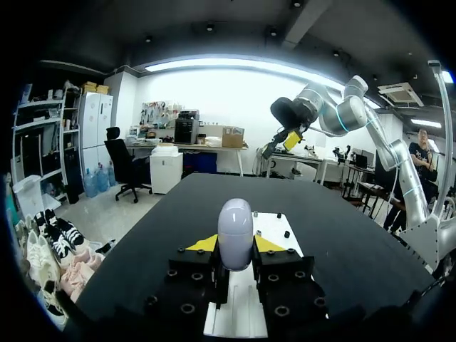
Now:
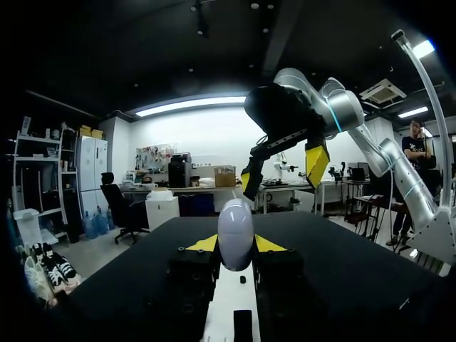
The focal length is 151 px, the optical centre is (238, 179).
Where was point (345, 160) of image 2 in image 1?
[350, 144]
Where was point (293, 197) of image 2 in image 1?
[295, 168]
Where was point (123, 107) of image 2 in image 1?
[132, 63]
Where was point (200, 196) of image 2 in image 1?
[204, 154]
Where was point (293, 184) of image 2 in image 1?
[298, 155]
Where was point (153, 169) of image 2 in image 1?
[158, 124]
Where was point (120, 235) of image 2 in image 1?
[120, 192]
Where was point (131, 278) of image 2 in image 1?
[171, 240]
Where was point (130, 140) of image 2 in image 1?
[137, 94]
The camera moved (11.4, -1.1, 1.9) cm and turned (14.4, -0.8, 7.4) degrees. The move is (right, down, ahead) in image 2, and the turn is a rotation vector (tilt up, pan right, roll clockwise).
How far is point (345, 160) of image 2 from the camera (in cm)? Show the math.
Same point in image 1: (350, 144)
Lens distortion: too large to triangulate
Depth ≈ 308.6 cm
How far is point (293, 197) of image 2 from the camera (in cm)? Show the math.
Same point in image 1: (295, 168)
Lens distortion: small
Corrected for the turn = (295, 168) rotated by (-14.4, 0.8, -7.4) degrees = (298, 199)
Shift in x = 298 - 293 = 5 px, too small to triangulate
Depth ≈ 306.3 cm
